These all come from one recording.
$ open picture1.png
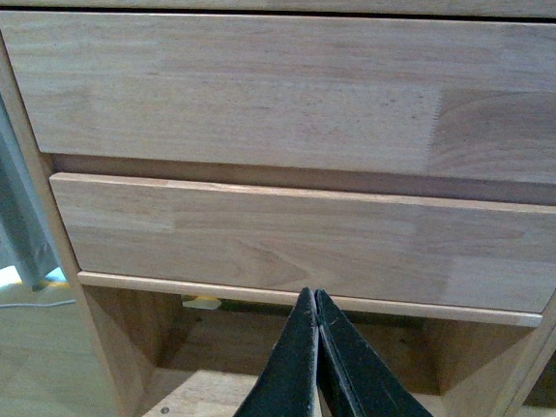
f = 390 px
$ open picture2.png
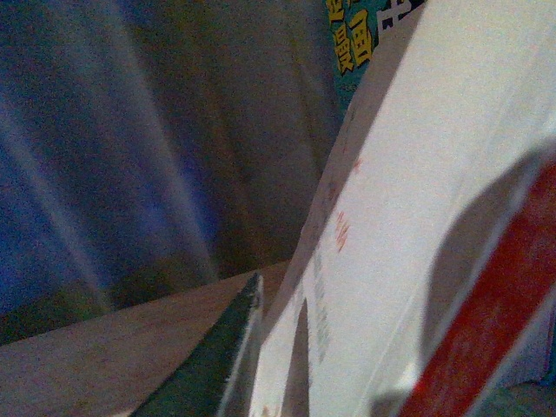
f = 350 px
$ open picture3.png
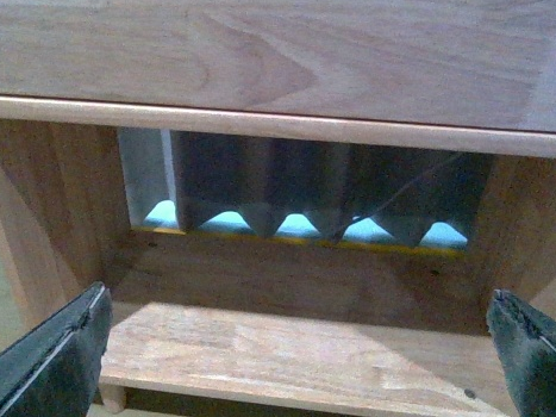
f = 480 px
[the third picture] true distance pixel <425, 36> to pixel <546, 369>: 27.4 centimeters
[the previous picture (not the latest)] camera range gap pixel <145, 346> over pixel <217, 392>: 22.4 centimeters
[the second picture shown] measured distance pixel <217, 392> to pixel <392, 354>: 3.4 centimeters
